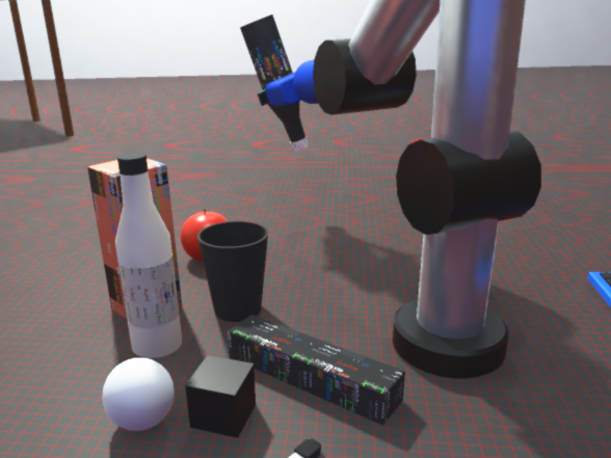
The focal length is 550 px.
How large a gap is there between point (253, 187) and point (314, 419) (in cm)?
75.8

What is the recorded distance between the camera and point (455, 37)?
499 millimetres

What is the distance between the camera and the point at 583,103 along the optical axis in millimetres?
2117

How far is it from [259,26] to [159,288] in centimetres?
51.3

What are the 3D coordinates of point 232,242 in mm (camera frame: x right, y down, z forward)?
(-98, 18, 726)

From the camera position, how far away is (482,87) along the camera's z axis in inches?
19.78

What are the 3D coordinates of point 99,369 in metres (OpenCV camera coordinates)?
(-0.232, 0.158, 0.598)

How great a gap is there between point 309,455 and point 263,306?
280mm

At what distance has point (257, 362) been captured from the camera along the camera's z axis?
1.949ft

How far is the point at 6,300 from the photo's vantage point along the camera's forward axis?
0.744m

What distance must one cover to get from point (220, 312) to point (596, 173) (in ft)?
3.212

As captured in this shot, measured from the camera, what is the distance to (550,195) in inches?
44.92

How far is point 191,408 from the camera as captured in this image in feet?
1.654

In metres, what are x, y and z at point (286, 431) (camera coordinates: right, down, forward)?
(-0.018, 0.191, 0.511)

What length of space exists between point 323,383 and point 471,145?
0.879 ft

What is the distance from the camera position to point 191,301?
74.1cm

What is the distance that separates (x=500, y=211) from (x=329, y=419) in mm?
258

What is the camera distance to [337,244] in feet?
3.022
